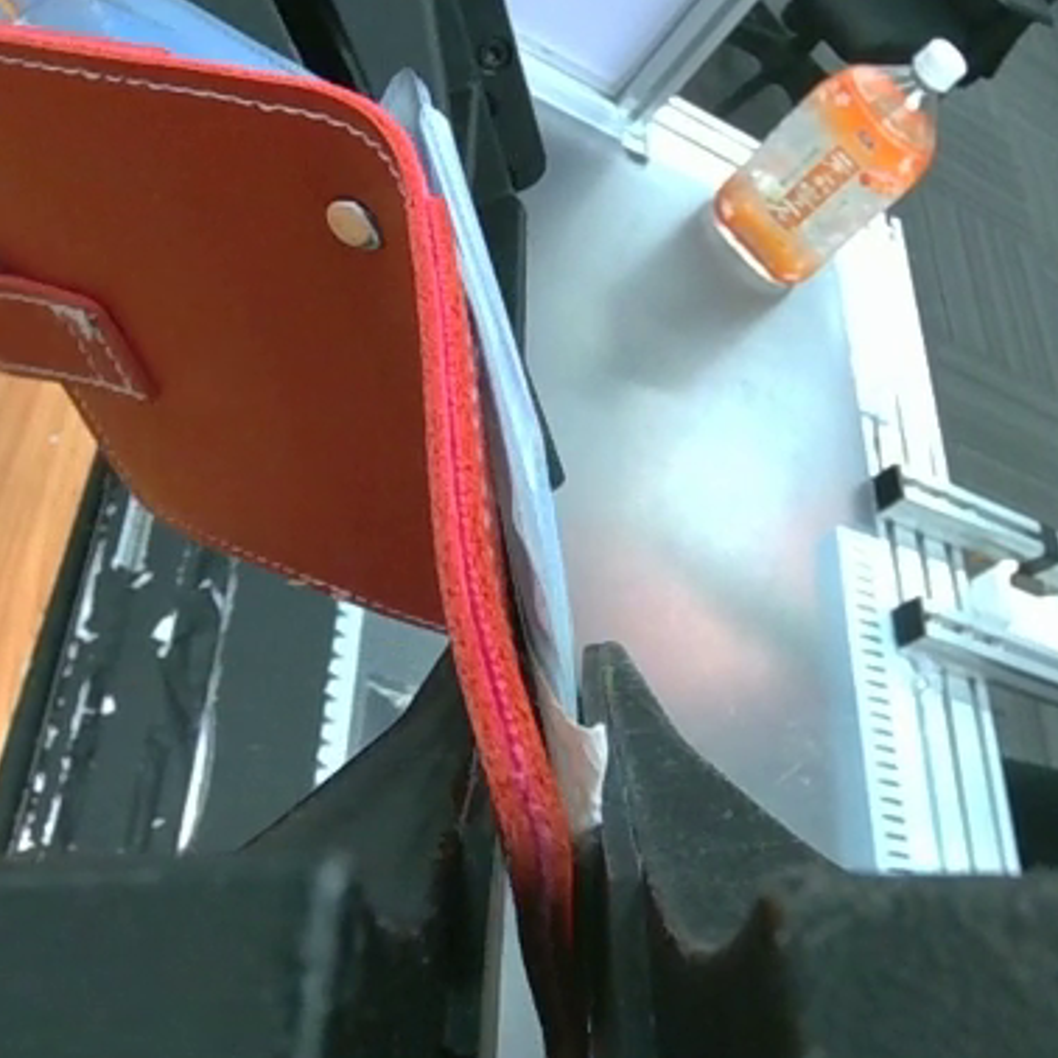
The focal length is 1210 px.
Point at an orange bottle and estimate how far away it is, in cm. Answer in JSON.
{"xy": [835, 166], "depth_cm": 83.3}
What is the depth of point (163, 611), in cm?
54.2
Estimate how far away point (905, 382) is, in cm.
96.4
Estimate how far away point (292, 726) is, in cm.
54.7
